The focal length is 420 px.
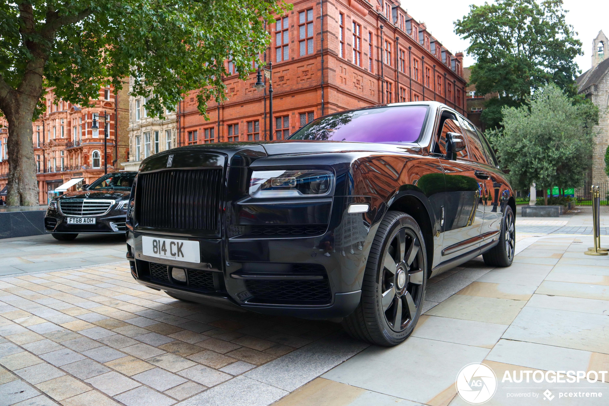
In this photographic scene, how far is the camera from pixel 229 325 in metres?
3.18

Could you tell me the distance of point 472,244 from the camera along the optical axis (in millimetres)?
4051

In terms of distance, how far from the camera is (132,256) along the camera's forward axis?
3.05 m

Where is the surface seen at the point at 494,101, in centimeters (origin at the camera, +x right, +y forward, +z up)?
(1698, 3775, 909)

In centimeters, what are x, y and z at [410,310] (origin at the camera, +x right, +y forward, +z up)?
(71, 284, -73)

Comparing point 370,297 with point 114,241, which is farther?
point 114,241

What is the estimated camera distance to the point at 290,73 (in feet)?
76.9

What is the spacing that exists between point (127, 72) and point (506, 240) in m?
12.7

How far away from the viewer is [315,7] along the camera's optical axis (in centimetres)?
2198

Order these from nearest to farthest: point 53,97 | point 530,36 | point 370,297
1. point 370,297
2. point 530,36
3. point 53,97

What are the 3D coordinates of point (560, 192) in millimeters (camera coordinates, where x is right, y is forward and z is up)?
(14145, 23344, 597)

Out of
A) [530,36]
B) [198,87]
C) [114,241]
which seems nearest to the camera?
[114,241]

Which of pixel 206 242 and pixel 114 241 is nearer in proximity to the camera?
pixel 206 242

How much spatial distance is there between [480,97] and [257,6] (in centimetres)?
4869

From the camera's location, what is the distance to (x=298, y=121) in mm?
23078

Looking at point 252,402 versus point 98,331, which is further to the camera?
point 98,331

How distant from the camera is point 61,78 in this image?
43.0ft

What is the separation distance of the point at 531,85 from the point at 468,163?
1426 inches

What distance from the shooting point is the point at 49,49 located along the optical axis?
11281mm

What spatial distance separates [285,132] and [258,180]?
22.0 m

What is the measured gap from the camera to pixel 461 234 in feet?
12.1

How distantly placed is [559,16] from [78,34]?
36438 mm

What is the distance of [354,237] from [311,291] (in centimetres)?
38
